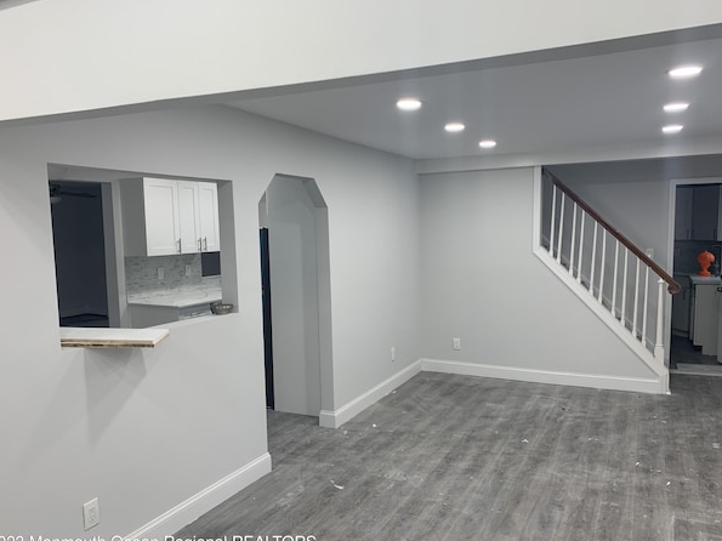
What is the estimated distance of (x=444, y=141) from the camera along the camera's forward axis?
459 centimetres

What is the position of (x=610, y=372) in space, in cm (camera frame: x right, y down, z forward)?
(244, 100, 533)

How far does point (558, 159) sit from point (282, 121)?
2.84 metres

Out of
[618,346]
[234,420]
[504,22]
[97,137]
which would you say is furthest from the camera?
[618,346]

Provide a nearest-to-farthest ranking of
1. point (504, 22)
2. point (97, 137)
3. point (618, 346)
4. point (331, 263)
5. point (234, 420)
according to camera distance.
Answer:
point (504, 22) < point (97, 137) < point (234, 420) < point (331, 263) < point (618, 346)

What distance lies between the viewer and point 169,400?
289 centimetres

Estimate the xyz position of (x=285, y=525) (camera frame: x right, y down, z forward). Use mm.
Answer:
(-409, 1389, 2962)

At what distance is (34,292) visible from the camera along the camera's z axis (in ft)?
7.43

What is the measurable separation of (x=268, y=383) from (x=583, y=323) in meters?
3.11

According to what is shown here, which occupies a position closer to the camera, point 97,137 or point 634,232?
point 97,137

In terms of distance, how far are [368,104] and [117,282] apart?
3.53 metres

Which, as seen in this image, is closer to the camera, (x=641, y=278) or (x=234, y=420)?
(x=234, y=420)

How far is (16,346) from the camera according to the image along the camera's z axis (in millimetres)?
2184

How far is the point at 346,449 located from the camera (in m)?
3.98

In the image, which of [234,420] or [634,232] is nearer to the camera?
[234,420]

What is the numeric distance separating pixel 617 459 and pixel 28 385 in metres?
3.55

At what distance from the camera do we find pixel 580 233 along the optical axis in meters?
5.82

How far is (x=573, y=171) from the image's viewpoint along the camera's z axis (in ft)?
20.3

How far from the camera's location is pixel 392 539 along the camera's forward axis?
9.27 ft

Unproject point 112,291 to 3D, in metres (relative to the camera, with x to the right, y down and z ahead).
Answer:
(-2.48, 0.21, 5.47)

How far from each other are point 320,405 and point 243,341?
1347 mm

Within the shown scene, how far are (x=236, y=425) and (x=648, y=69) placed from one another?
293 cm

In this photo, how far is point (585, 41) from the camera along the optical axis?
117cm
